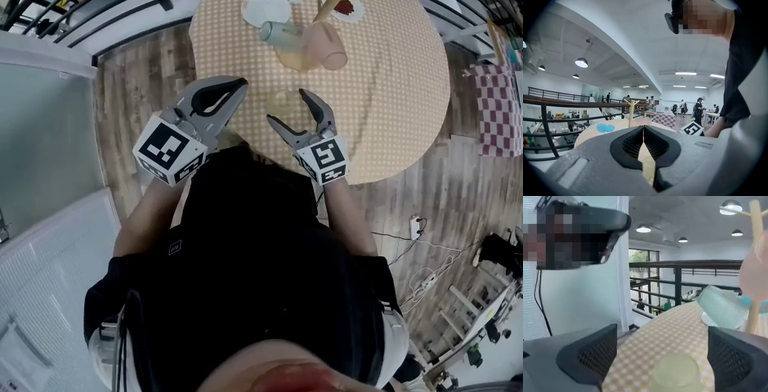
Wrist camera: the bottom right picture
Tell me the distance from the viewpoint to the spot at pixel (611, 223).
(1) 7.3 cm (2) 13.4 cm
(2)
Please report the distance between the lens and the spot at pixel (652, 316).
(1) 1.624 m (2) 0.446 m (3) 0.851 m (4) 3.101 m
(1)
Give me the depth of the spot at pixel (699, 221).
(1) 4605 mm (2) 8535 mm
(1)
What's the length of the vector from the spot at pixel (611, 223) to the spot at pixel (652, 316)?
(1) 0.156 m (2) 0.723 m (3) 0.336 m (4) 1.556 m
(4)
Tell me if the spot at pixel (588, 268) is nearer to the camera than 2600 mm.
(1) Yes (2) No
(1)
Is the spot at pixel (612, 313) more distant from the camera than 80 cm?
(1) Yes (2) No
(1)
